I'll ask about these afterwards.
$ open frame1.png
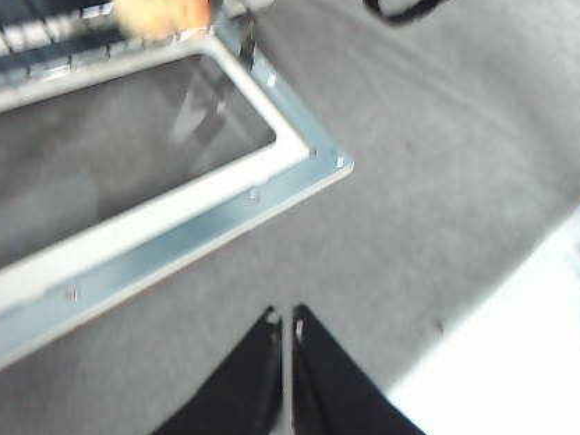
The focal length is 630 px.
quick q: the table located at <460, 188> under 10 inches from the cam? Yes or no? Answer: No
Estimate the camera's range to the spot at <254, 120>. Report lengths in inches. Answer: I'd say 18.6 inches.
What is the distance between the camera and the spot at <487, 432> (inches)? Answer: Looks like 16.5 inches.
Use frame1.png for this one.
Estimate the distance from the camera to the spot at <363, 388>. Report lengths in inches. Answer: The depth is 3.5 inches.
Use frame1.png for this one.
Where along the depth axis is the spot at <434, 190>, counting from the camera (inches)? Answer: The depth is 20.3 inches.
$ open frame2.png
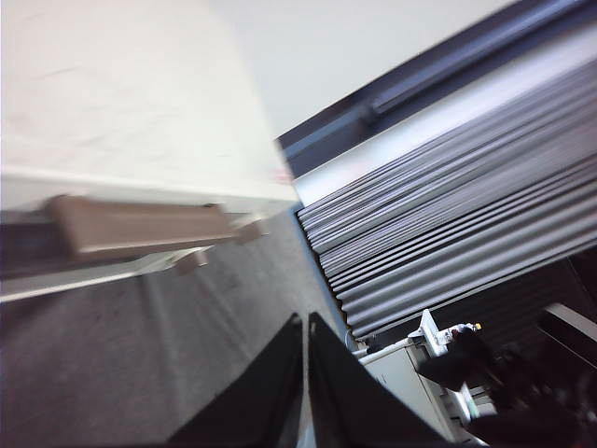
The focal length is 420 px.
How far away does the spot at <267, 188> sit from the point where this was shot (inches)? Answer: The camera is 13.8 inches from the spot at <267, 188>.
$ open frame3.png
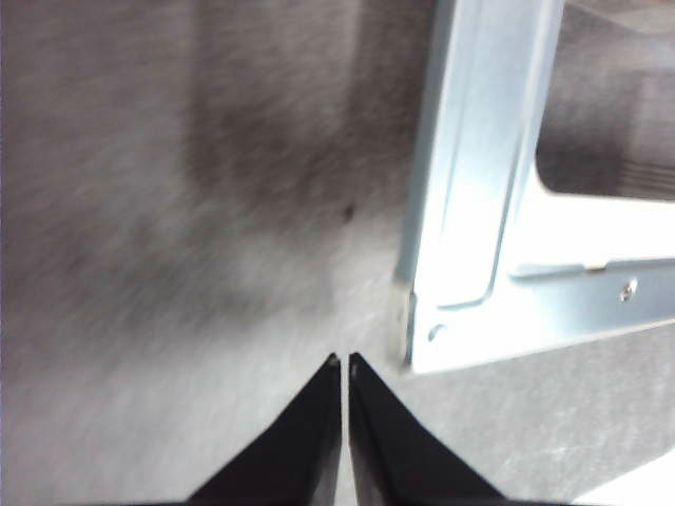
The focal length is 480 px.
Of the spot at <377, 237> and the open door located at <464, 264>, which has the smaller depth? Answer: Going with the open door located at <464, 264>.
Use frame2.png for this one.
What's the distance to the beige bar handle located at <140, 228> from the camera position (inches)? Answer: Roughly 8.0 inches from the viewpoint.
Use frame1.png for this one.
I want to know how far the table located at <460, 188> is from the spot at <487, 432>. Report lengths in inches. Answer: My estimate is 7.8 inches.
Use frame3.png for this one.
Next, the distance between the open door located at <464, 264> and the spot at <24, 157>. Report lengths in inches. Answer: It comes to 3.7 inches.
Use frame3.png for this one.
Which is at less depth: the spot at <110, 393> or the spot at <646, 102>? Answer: The spot at <110, 393> is nearer the lens.
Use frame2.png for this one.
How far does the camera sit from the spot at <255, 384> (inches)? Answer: The depth is 3.2 inches.
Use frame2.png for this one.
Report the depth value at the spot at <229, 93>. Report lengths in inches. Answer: It's 14.2 inches away.
